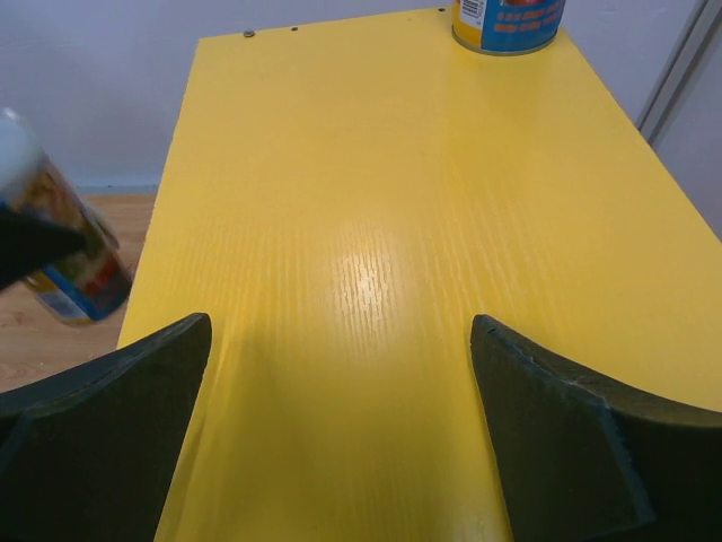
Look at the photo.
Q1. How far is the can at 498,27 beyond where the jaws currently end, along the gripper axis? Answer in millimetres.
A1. Approximately 182 mm.

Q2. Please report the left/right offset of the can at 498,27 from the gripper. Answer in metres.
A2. Around 0.086 m right.

